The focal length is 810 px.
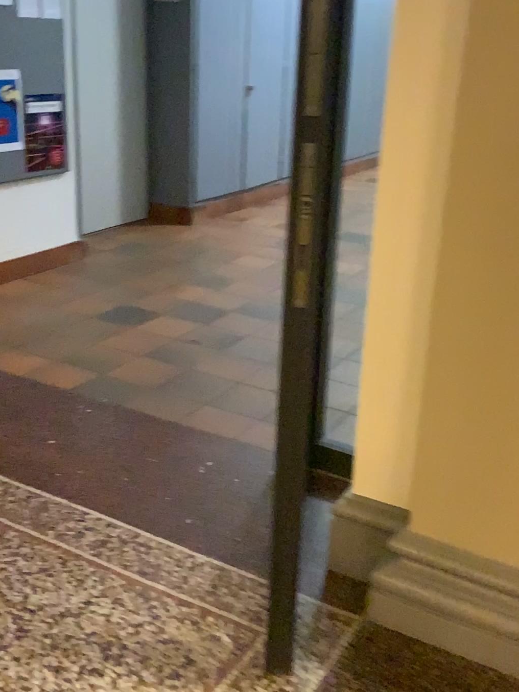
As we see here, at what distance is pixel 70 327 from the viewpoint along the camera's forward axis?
3.91 m

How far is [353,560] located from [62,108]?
11.4 ft

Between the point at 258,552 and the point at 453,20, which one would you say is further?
the point at 258,552

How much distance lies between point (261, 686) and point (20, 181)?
3459mm

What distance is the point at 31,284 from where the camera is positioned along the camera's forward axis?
449 centimetres

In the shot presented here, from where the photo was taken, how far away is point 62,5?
4.45 metres

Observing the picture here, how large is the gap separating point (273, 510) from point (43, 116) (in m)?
3.08

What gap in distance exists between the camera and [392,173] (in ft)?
6.20

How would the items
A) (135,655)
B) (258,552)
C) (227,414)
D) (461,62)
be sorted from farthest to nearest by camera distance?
(227,414)
(258,552)
(135,655)
(461,62)

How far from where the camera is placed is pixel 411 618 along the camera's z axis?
6.72ft

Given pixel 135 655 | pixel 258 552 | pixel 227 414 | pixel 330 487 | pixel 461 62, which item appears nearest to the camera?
pixel 461 62

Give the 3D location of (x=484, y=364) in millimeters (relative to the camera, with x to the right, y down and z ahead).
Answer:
(509, 43, 1842)

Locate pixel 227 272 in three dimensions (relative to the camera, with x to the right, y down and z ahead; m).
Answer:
(-0.19, -0.43, 4.80)

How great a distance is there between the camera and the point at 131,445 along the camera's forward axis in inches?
113

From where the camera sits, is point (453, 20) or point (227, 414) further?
point (227, 414)

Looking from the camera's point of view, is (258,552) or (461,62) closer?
(461,62)

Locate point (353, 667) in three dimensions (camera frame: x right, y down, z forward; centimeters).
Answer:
(22, 74, 194)

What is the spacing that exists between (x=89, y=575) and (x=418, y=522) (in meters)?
0.87

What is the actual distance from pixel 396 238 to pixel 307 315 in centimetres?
65

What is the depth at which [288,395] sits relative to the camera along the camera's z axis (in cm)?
268

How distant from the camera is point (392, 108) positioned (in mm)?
1842

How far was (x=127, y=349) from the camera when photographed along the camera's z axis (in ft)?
12.0

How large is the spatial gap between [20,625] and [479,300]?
1336 mm
